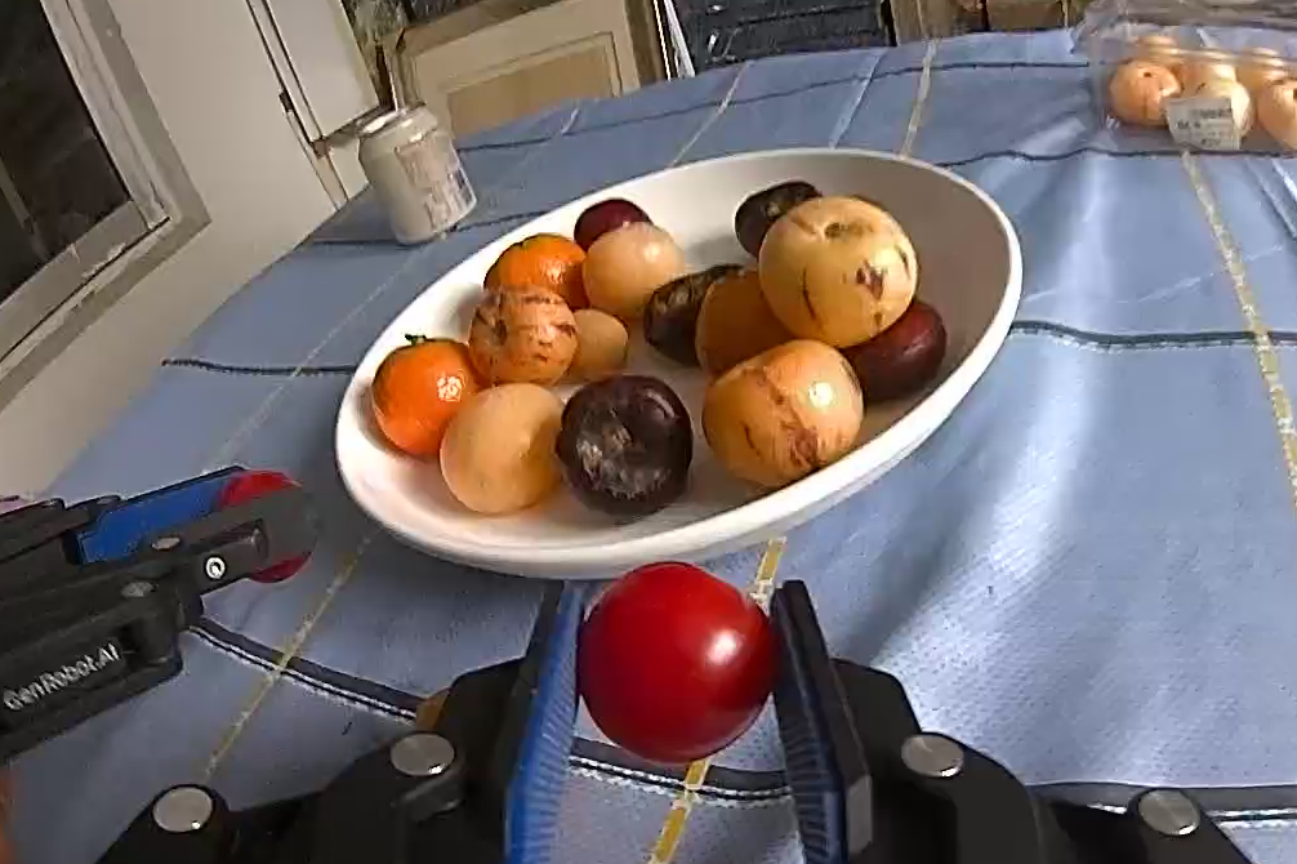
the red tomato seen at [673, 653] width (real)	3.0 cm
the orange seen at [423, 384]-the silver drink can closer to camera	The orange
